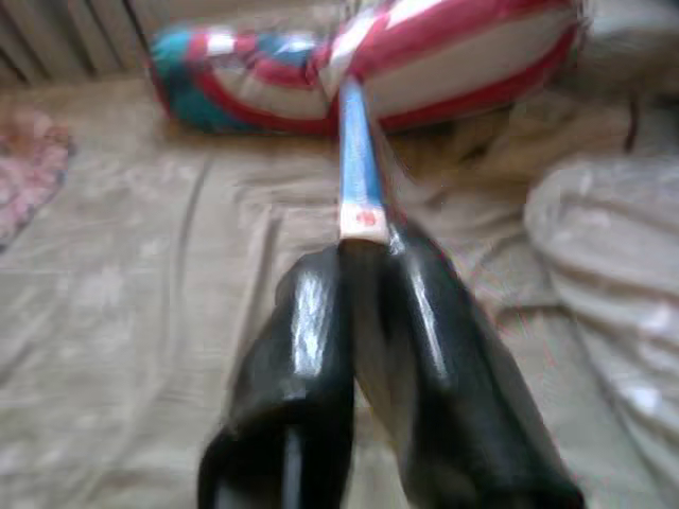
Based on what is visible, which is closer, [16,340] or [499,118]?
[16,340]

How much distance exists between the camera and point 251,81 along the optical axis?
86.4 centimetres

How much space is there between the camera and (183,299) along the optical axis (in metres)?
0.599

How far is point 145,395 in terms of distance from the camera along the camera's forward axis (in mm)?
489

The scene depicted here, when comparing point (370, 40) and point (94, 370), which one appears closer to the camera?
point (94, 370)

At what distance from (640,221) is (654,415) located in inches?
8.64

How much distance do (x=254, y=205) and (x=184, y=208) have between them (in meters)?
0.132

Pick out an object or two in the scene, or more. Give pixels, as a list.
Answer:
- thin blue book (354, 158)

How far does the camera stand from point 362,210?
0.286 feet

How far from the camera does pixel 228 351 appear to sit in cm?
52.4

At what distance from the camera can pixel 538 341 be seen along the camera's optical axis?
48.9cm

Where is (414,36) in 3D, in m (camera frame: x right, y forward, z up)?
(0.124, 0.677, 0.341)

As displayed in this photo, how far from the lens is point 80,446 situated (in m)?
0.451

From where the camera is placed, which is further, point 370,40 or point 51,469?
point 370,40

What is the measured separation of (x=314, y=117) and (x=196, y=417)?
602 millimetres

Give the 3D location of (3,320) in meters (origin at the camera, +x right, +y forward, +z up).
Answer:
(-0.476, 0.605, -0.103)

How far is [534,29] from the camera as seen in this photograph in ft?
1.939

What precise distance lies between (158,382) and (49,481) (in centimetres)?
13.2
